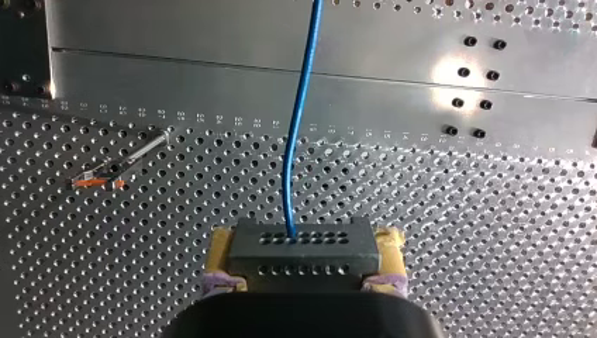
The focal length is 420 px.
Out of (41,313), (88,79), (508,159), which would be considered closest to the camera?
(88,79)

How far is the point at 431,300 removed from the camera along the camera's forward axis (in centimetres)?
51.7

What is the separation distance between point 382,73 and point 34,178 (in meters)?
0.391

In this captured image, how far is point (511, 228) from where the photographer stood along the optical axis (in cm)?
48.9

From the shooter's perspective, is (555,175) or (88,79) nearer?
(88,79)

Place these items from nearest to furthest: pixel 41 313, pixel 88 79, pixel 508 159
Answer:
pixel 88 79 → pixel 508 159 → pixel 41 313

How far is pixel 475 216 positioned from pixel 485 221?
14mm

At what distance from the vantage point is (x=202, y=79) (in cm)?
43.4

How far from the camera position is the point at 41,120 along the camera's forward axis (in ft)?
1.457

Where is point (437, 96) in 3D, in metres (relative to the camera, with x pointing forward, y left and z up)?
(0.442, -0.143, 0.088)

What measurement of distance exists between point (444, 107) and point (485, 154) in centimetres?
7.1

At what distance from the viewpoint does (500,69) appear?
0.435 meters

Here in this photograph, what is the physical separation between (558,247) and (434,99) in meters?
0.235

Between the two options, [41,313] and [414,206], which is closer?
[414,206]

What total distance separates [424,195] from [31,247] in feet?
1.479

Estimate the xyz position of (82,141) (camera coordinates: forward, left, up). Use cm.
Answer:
(45.1, 23.1, 4.2)

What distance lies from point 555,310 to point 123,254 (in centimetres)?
52.5

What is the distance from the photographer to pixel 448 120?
45.0 centimetres

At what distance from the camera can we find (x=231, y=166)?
0.462 metres

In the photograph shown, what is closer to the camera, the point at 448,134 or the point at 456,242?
the point at 448,134

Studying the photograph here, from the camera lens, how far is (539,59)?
43.2 cm

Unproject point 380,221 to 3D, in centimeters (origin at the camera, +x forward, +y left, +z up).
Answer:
(48.7, -9.3, -4.7)

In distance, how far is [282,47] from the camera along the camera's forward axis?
1.396 ft
